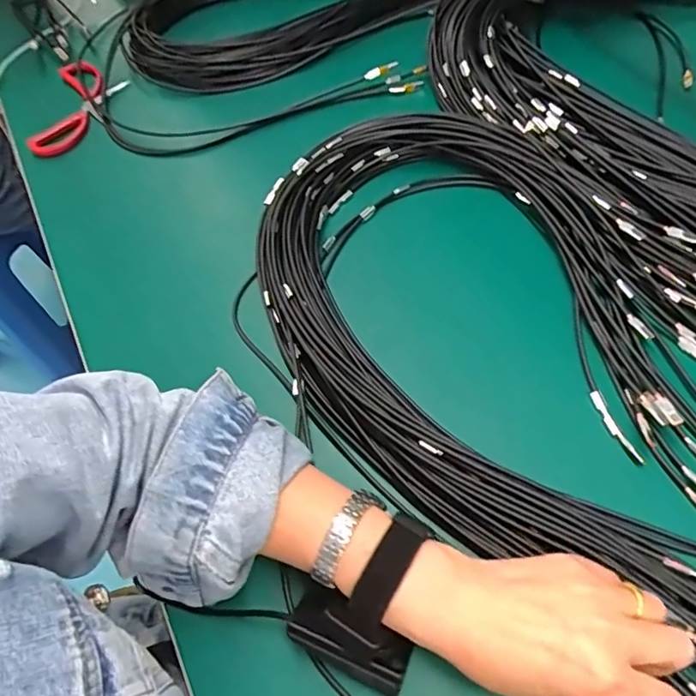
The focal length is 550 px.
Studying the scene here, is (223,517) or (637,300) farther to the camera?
(637,300)

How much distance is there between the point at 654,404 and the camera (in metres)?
0.376

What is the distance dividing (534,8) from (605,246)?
0.369 meters

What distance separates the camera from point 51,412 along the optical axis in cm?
28.2

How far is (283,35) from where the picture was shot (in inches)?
27.26

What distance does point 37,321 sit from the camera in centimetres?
109.4

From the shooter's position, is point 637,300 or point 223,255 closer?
point 637,300

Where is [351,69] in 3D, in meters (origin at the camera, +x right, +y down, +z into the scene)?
(0.005, -0.356, 0.698)

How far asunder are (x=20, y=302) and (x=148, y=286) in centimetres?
38.2

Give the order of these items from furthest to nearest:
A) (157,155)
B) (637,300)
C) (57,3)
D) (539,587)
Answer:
(57,3)
(157,155)
(637,300)
(539,587)

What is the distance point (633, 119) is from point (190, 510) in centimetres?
51.5

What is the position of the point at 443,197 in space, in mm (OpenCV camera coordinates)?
(92, -145, 526)

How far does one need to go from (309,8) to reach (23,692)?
2.538 ft

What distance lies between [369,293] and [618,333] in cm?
23.8

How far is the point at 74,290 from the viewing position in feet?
2.744

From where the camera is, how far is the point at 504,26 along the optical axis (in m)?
0.590

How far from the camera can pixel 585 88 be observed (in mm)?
539

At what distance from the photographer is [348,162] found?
532 mm

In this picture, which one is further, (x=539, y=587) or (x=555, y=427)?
(x=555, y=427)

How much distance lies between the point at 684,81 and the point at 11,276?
1.102 meters

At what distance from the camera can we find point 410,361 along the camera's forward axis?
0.593 metres

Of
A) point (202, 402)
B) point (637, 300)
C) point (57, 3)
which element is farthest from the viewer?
point (57, 3)

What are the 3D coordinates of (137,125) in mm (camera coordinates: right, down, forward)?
(-238, -251, 618)
